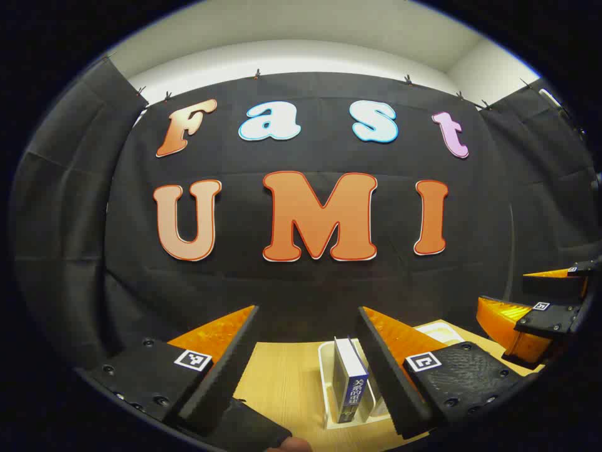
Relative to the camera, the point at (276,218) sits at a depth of 617 millimetres.
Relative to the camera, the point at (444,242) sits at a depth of 600 millimetres.
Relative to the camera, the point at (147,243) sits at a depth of 636 millimetres.
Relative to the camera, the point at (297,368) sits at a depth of 473 millimetres.
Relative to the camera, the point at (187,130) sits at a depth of 666 millimetres.
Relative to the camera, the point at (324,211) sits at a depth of 615 millimetres.
